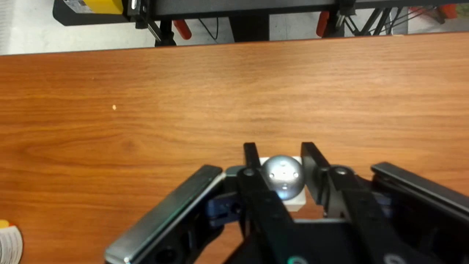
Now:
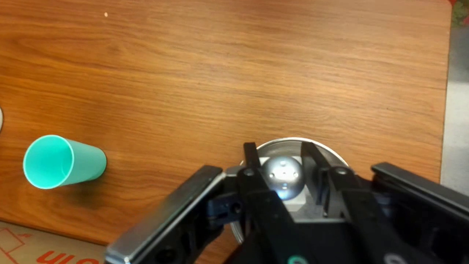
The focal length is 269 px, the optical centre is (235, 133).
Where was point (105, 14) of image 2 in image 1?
[113, 107]
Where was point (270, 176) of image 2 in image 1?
moved
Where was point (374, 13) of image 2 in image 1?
[410, 59]
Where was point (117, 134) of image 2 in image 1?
hidden
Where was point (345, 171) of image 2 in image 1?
on the gripper
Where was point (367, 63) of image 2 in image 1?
[414, 119]
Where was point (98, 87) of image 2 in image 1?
[118, 191]
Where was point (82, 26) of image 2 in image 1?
[91, 124]
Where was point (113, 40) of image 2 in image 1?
[127, 135]
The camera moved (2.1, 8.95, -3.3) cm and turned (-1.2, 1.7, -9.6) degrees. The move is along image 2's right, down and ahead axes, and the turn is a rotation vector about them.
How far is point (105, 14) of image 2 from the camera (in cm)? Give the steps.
In image 1: (113, 107)
Lens distortion: small
Corrected for the turn = (113, 107) rotated by (1.2, -1.7, 9.6) degrees = (110, 80)
Shift in y = 80 - 14 = 66 px
Pixels from centre = 80 - 133 = -53 px
Depth = (focal length * move down - pixels from centre * move ahead) / shift = (269 * 8.95 - (-53) * (-3.3)) / 66 = (2407.55 - 174.9) / 66 = 2232.65 / 66 = 33.8 cm
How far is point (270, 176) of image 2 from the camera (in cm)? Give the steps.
In image 1: it moved, so can't triangulate
Depth ~ 15.8 cm
